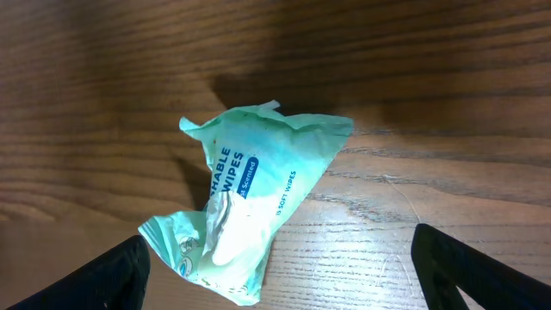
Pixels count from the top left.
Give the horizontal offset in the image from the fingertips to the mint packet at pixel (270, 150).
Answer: Just about 1 mm left.
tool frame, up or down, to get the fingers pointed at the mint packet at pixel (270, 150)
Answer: It's up.
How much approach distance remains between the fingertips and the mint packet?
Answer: Estimated 38 mm.
